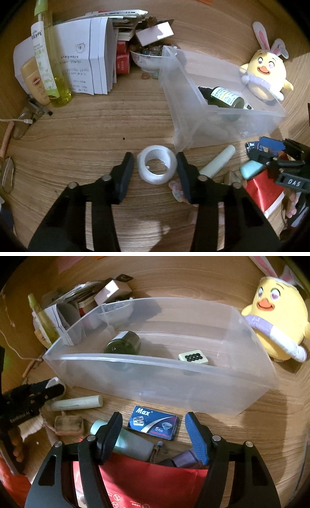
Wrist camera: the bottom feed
Is the bin at (155, 383) more remote from the camera than point (183, 316)? True or false? false
Does the camera see point (175, 419) from a shorter distance than point (206, 368)? True or false? false
I'd like to know the distance between the bin at (155, 383) and point (193, 462). 76 millimeters
What's the front-to-back distance from point (193, 462) to point (168, 431), relative to the camera? 31 millimeters
How much further away from here is point (130, 449) than point (178, 369)? 27 millimeters
Give the 3D distance separating point (183, 316) and point (206, 368). 160 millimeters
Compute the norm of the vector from point (175, 419) to point (130, 449). 56 millimeters
